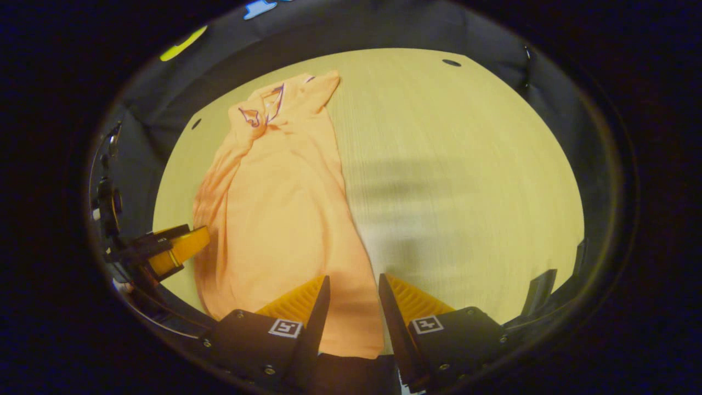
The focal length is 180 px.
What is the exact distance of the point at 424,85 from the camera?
22.2 cm

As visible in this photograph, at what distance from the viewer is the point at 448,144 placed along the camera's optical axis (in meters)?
0.18

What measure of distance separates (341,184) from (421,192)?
82mm

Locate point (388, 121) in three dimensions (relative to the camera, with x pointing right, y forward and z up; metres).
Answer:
(0.047, 0.204, 0.119)

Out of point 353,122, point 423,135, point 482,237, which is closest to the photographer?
point 482,237

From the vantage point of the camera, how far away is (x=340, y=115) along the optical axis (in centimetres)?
22.4

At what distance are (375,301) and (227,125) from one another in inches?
18.17

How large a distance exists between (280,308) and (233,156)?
24.8 centimetres

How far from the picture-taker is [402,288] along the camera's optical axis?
11.3cm

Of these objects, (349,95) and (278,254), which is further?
(349,95)

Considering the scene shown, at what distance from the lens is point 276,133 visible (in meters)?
0.23

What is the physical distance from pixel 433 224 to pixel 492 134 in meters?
0.18

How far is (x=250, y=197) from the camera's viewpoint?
19.4cm

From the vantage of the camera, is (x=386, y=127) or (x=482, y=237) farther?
(x=386, y=127)

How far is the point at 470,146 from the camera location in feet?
0.56

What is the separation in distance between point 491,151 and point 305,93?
0.991ft

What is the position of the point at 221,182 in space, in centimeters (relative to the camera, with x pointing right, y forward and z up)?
(-19.2, 20.7, 3.2)

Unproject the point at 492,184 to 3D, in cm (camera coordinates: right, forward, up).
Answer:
(15.9, 15.1, 2.3)

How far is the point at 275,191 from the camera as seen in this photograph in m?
0.19

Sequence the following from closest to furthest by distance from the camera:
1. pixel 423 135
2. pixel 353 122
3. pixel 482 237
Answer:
pixel 482 237 → pixel 423 135 → pixel 353 122

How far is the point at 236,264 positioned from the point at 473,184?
11.57 inches

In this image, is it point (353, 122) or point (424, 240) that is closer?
point (424, 240)

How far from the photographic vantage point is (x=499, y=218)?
0.454ft
